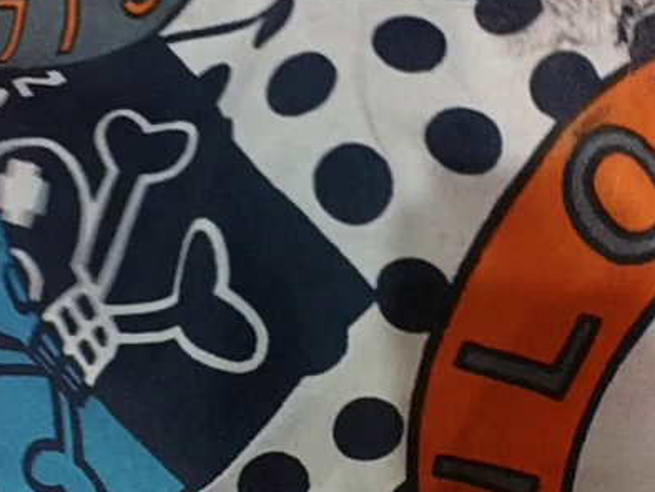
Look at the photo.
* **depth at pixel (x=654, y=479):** 0.08m
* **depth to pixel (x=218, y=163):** 0.10m
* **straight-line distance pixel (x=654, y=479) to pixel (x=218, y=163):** 0.09m
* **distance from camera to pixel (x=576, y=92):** 0.08m
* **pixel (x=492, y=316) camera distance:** 0.09m
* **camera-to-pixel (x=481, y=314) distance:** 0.09m
